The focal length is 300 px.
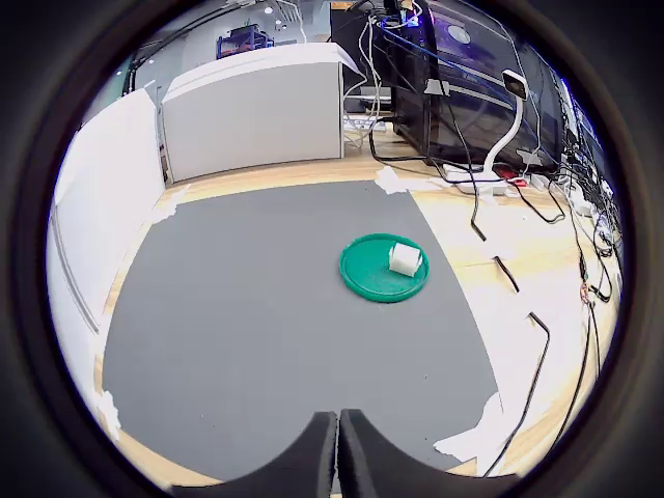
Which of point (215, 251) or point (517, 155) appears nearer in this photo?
point (215, 251)

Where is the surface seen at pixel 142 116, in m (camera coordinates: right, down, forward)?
(-0.329, -0.241, 0.298)

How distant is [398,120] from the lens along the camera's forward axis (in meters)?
0.561

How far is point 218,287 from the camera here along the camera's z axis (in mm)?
268

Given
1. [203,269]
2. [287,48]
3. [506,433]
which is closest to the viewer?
[506,433]

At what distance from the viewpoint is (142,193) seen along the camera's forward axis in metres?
0.370

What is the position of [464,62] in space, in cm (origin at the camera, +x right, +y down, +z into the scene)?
(22.5, -34.0, 31.5)

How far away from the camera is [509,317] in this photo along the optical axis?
0.727 ft

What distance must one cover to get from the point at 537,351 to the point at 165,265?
42.2cm

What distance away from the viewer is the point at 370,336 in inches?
8.80

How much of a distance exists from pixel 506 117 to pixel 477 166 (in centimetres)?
14.8

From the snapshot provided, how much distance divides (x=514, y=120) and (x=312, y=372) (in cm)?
56.1

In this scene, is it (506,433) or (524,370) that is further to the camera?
(524,370)

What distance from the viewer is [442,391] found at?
178 mm

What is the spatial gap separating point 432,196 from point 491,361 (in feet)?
0.852

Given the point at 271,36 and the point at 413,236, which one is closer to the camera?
the point at 413,236

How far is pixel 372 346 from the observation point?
0.217 metres

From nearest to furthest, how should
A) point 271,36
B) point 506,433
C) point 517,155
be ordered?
1. point 506,433
2. point 517,155
3. point 271,36

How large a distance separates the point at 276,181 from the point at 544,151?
0.607 meters

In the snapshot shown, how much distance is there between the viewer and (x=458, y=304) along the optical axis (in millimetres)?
242

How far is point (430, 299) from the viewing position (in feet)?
0.816

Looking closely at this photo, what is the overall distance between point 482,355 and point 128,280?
0.405 metres

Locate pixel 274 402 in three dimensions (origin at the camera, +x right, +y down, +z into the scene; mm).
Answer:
(-43, 103, 180)
